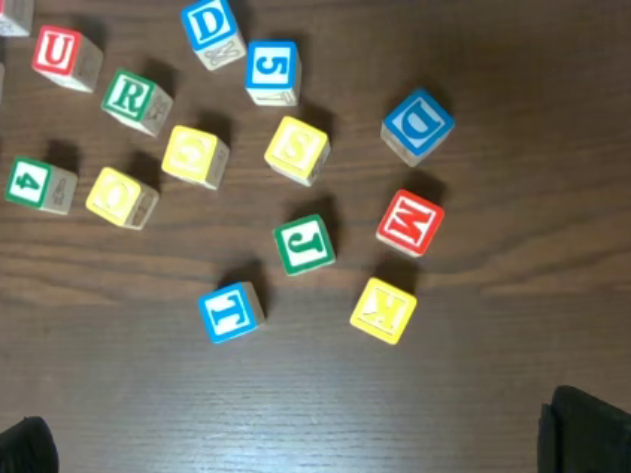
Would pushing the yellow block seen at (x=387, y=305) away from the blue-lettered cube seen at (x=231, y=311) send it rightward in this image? yes
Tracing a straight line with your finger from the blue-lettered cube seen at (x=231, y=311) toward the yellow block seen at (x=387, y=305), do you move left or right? right
